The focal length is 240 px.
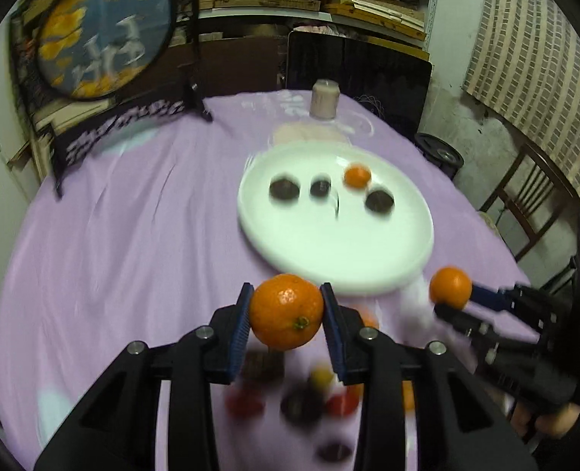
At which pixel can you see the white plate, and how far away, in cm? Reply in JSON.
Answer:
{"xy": [335, 262], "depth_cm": 25.6}

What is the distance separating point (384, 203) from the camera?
29.4 cm

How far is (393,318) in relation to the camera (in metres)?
0.223

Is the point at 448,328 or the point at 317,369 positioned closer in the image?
the point at 317,369

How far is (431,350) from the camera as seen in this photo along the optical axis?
0.063m

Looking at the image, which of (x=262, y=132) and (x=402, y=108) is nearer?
(x=262, y=132)

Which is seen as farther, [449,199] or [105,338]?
[449,199]

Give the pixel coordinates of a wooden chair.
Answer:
[530,200]

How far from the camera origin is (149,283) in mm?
216

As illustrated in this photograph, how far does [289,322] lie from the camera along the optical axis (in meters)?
0.102

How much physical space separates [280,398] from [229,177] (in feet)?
0.969

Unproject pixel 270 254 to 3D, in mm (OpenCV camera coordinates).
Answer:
(-19, 18, 222)

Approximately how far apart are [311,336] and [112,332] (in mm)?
208

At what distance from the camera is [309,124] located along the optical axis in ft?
1.568

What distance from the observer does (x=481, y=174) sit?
1.085m

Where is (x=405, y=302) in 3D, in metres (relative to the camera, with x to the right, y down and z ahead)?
(0.130, 0.076, 0.235)

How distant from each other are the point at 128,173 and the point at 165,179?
0.098 meters

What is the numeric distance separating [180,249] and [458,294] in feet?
0.911

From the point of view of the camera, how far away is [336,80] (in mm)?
1018
